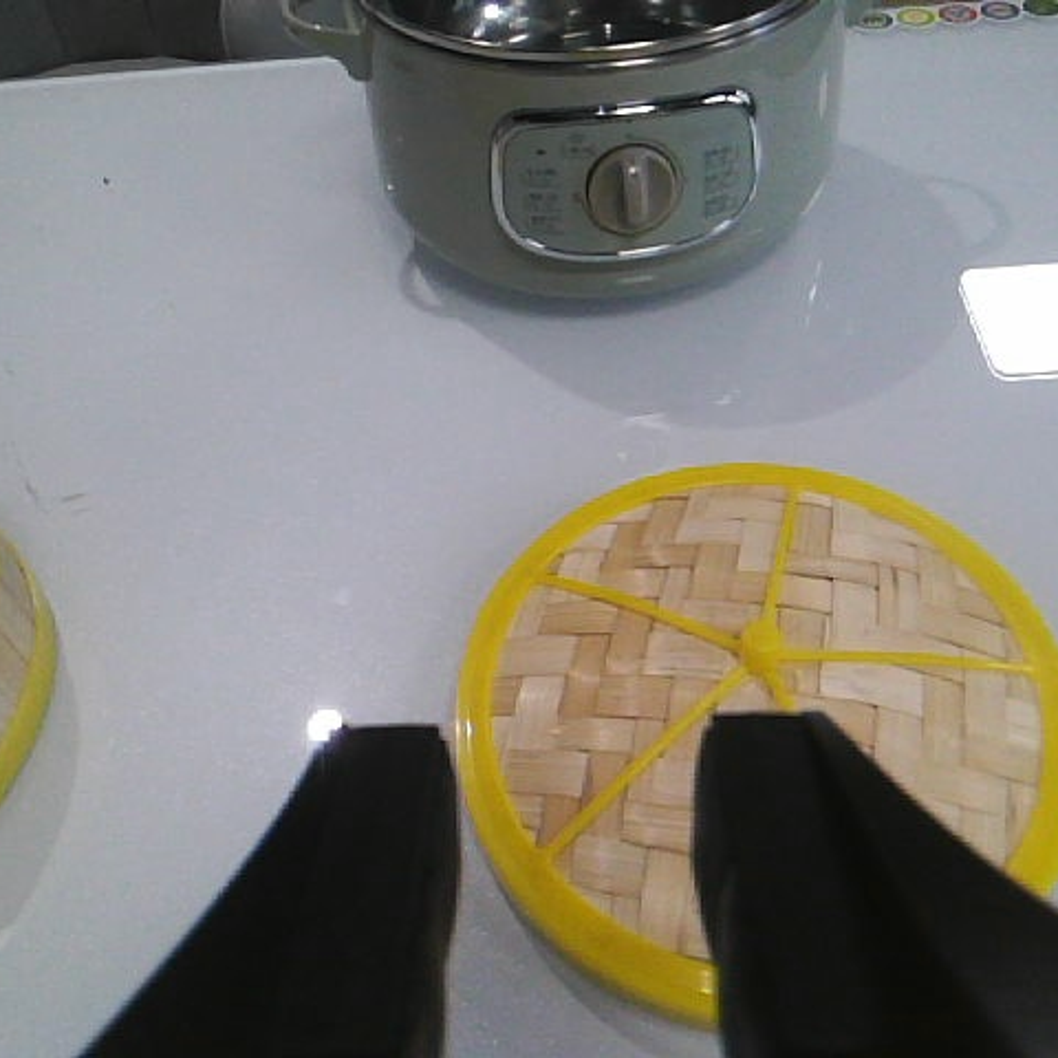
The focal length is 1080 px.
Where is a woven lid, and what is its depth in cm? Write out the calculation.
Location: (748, 585)
Opposite edges: (479, 826), (1031, 610)
Apparent size = sqrt((1031 - 479)^2 + (826 - 610)^2) = 593 px
True size ≈ 21.7 cm
Depth = focal length * true size / apparent size = 1080 * 21.7 / 593 = 39.5 cm
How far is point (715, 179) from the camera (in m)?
0.490
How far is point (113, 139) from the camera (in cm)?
70.5
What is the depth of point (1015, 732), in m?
0.370
